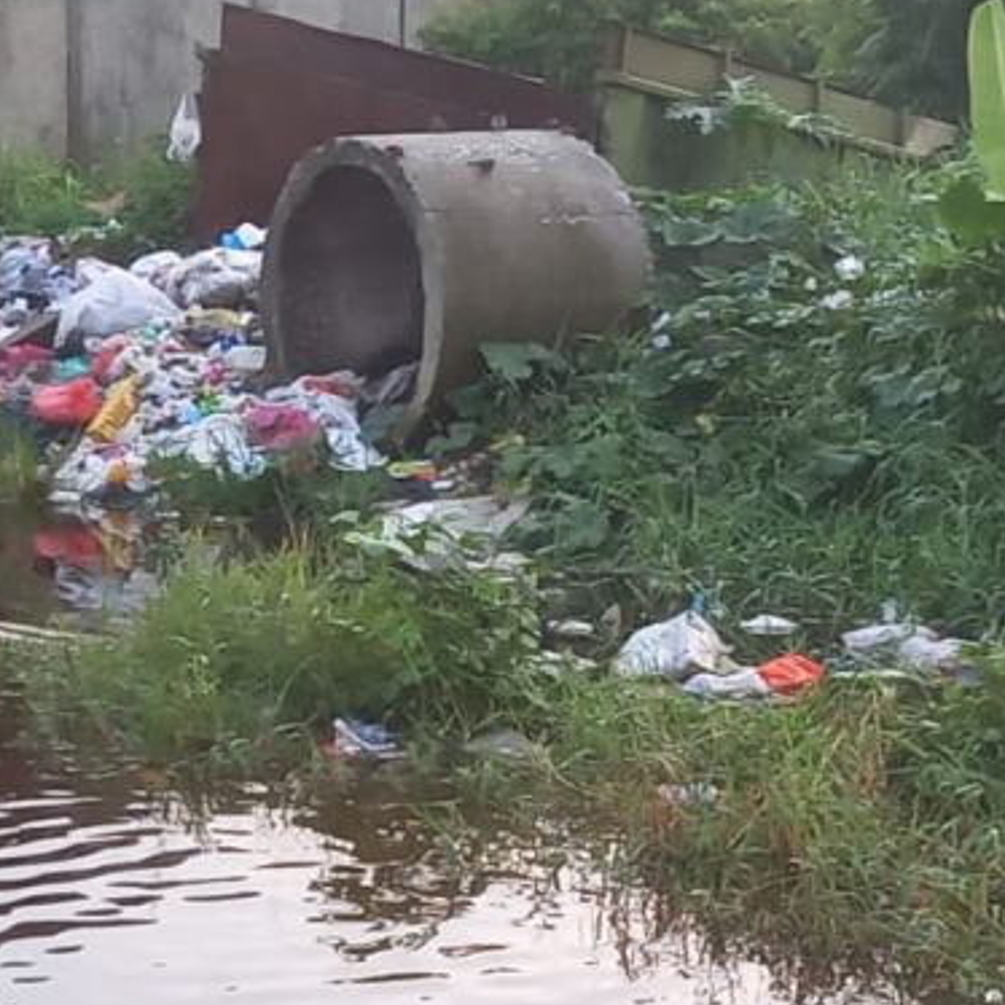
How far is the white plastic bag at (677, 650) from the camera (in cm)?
534.0
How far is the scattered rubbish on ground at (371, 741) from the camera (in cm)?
478.5
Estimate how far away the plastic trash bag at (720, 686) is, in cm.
510.2
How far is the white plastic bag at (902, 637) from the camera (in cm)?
536.7
